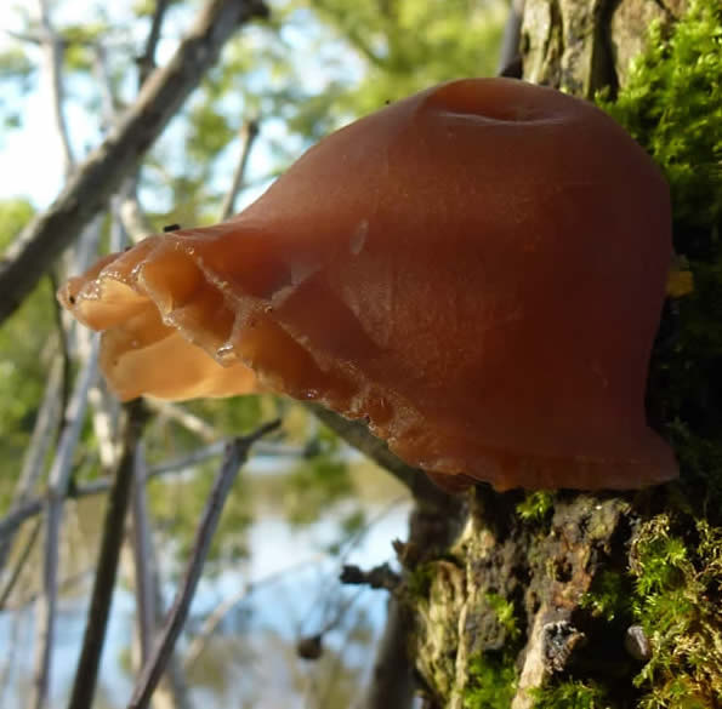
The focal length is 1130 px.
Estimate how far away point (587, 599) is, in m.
0.12
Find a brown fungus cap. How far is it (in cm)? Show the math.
Position in the image: (425, 292)
Edges: (61, 297), (663, 287)
Size in pixels = √((663 - 61)² + (297 - 287)²) = 602 px
Actual size ≈ 6.0 cm
Depth = focal length × actual size / size in pixels = 1130 × 6.0 / 602 = 11.3 cm
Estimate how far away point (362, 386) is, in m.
0.11
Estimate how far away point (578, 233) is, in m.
0.11
